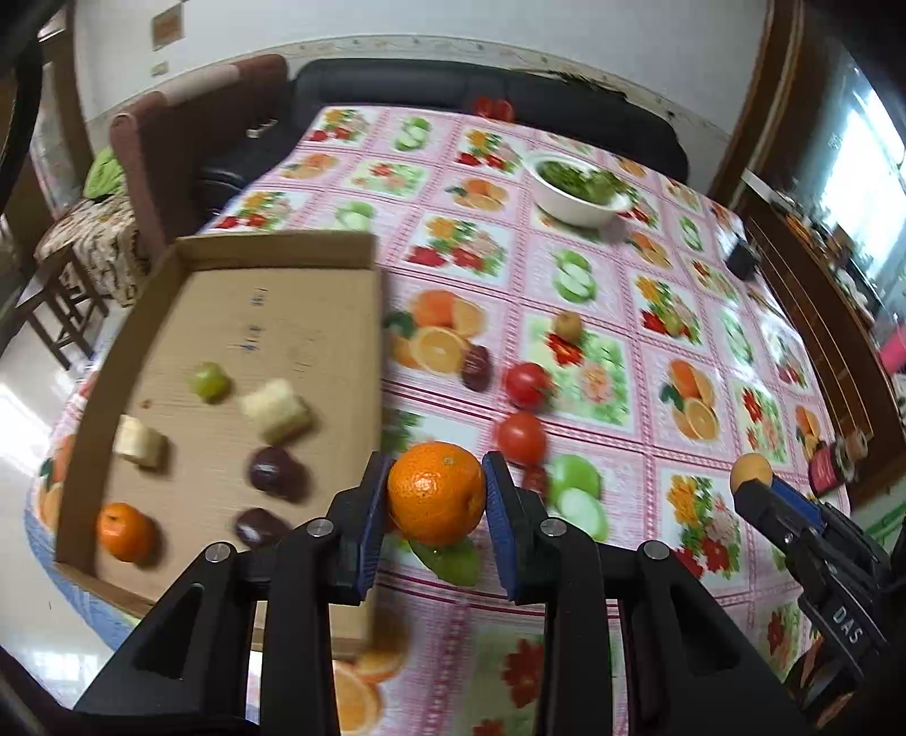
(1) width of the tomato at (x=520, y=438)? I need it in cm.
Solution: 3.0 cm
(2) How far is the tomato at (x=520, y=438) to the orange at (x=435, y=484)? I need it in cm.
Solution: 11.3 cm
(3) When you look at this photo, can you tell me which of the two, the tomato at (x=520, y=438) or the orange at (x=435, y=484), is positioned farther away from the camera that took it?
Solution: The tomato
